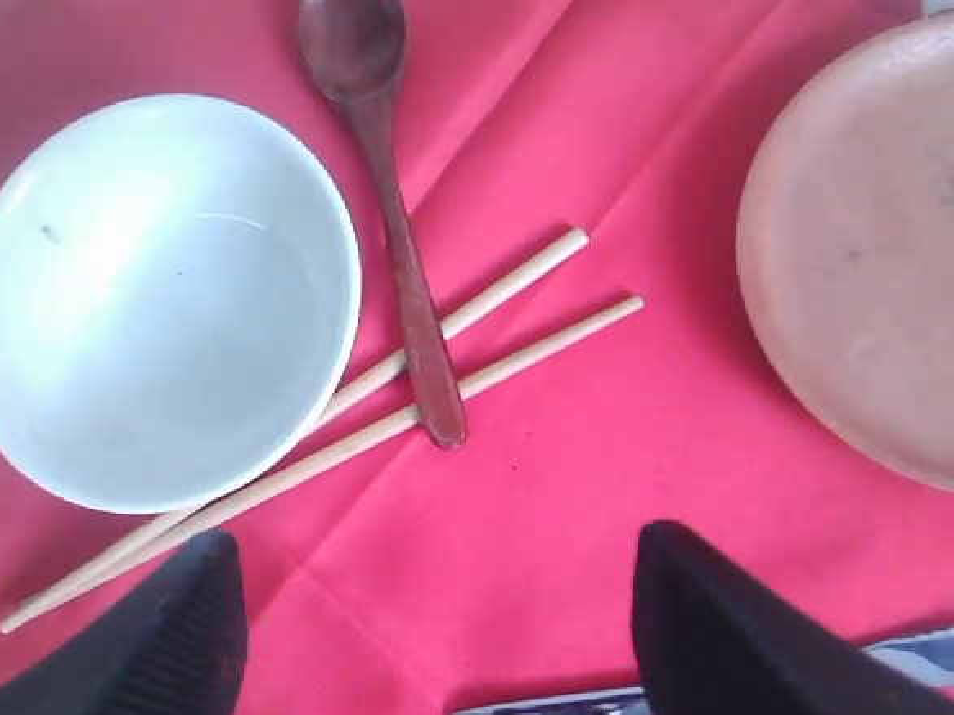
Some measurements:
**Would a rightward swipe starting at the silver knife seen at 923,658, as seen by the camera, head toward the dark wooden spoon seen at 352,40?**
no

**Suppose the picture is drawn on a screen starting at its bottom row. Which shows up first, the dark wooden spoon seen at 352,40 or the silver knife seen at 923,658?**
the silver knife

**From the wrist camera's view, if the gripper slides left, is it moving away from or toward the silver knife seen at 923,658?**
away from

